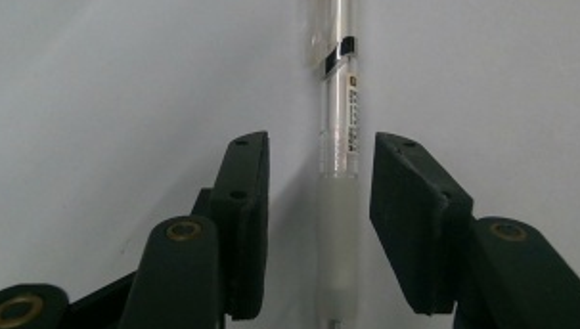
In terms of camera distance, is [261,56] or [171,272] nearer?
[171,272]

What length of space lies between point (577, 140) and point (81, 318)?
5.68 inches

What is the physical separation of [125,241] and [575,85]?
0.495 ft

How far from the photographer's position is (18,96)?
131 mm

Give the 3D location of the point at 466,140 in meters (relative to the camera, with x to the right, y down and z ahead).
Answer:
(0.056, -0.008, 0.130)

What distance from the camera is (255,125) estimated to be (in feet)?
0.426

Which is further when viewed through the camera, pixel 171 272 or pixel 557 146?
pixel 557 146

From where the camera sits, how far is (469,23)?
13.7cm

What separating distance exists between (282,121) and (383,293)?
0.060 m

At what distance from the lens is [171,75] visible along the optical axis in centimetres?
13.2

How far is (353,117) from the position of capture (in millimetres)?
126

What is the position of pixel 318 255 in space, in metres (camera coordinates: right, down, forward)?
(0.008, 0.027, 0.123)

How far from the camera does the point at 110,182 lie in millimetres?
127

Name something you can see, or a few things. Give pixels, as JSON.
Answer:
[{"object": "clear plastic retractable pen", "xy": [339, 171]}]

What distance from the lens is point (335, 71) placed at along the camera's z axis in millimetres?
127

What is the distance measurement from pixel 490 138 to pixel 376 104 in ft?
0.124

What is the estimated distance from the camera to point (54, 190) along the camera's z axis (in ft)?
0.414
